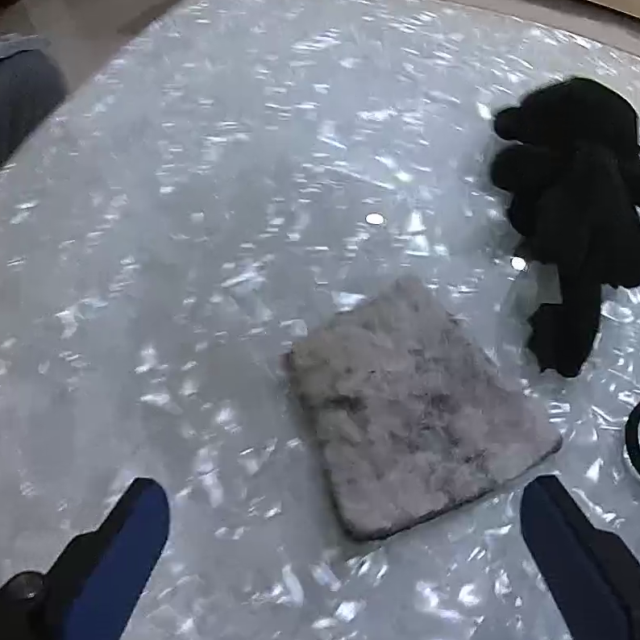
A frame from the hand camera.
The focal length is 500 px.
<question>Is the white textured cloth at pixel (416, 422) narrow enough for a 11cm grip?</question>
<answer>Yes.</answer>
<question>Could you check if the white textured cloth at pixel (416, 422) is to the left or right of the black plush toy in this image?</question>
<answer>left</answer>
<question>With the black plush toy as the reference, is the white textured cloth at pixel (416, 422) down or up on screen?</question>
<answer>down</answer>
